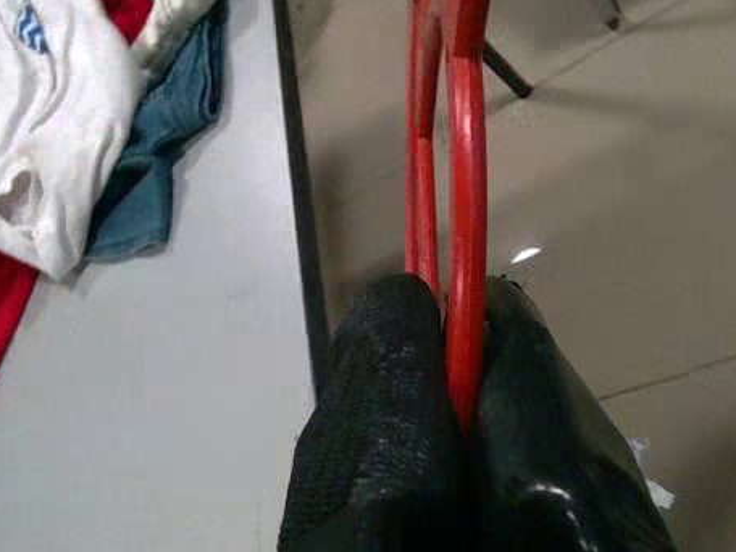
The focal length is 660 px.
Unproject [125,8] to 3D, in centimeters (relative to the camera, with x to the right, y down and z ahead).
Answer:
(-17.9, -19.6, 47.5)

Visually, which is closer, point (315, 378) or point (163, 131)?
point (315, 378)

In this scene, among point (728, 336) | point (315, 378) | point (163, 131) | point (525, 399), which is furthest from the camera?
point (728, 336)

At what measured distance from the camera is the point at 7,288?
0.540 meters

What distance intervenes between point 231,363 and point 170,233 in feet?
0.392

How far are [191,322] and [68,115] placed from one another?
0.619 feet

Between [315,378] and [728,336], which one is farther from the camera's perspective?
[728,336]

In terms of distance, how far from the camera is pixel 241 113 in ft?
1.346

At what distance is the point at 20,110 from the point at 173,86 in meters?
0.159

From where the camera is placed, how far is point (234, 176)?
15.56 inches

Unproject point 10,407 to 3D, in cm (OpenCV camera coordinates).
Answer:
(-27.3, 10.0, 50.3)

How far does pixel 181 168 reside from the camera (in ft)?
1.431

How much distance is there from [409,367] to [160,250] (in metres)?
0.388

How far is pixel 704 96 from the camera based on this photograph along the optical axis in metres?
0.885

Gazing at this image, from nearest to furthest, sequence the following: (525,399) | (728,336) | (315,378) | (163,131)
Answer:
(525,399), (315,378), (163,131), (728,336)

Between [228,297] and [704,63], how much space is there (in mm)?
825

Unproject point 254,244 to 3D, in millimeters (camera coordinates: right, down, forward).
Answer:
(-64, -17, 366)

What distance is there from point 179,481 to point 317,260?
0.138m

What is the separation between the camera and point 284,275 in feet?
1.120

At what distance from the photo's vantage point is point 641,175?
90.7cm

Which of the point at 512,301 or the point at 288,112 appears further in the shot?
the point at 288,112

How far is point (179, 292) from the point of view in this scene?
0.400 meters

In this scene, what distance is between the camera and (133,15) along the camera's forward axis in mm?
471
